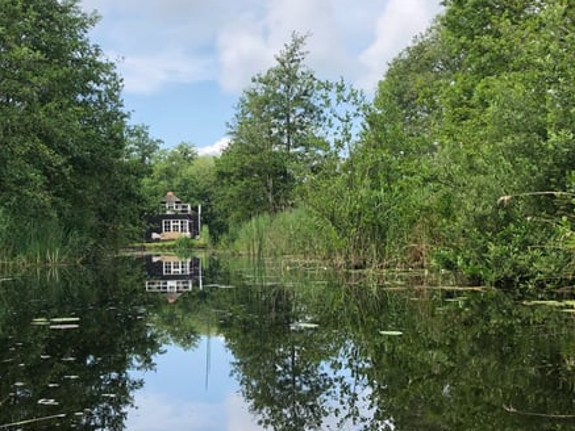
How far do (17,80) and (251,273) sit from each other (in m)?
9.40

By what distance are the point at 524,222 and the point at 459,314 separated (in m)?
2.33

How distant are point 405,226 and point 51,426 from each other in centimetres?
926

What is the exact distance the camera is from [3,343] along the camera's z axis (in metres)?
4.27

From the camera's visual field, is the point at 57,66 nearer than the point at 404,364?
No

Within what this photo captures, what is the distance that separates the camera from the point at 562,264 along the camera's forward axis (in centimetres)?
728

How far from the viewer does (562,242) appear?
6882 mm

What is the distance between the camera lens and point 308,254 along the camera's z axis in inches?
666

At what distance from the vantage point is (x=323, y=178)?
13024mm

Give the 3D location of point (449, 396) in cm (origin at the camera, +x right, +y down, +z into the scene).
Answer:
(81, 92, 304)

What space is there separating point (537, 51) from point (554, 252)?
284 centimetres

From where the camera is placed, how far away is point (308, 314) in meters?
6.12

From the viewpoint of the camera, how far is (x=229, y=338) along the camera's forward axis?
4973 millimetres

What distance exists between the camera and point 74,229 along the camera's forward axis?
20.7 meters

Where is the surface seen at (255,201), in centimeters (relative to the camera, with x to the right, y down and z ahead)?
(-182, -77, 3245)

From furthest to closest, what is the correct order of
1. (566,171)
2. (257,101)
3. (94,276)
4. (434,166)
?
(257,101)
(94,276)
(434,166)
(566,171)

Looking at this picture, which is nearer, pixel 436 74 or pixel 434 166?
pixel 434 166

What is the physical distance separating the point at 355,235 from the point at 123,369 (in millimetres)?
8851

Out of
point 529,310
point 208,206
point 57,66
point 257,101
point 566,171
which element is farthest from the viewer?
point 208,206

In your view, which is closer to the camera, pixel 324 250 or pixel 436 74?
pixel 324 250

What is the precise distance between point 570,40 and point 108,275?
1046 centimetres

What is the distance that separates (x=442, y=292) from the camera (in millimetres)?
7899

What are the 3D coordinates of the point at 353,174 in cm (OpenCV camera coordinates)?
(135, -87, 1239)
